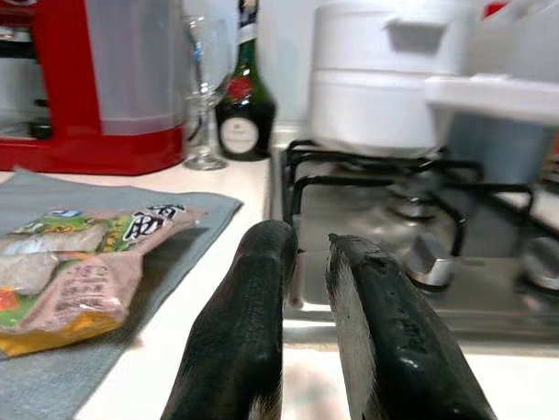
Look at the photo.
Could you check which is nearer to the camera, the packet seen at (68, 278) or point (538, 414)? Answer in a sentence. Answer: Point (538, 414) is closer to the camera.
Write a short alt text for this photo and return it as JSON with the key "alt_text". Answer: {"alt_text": "Robot gripper in front of a gas stove, with a snack packet on a gray cloth and a bottle and glass behind"}
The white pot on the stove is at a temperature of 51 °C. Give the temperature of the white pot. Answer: 51 °C
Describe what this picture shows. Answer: Two black gripper fingers point toward a kitchen counter with a gas stove and a white pot, while a colorful food packet lies on a gray cloth at the left, with a dark bottle, a stemmed glass and a red appliance behind.
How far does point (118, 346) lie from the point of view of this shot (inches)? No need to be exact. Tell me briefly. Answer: Estimated at 8 in.
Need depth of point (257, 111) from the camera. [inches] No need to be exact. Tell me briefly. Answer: 21 in, roughly.
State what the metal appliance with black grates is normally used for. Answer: Cooking food
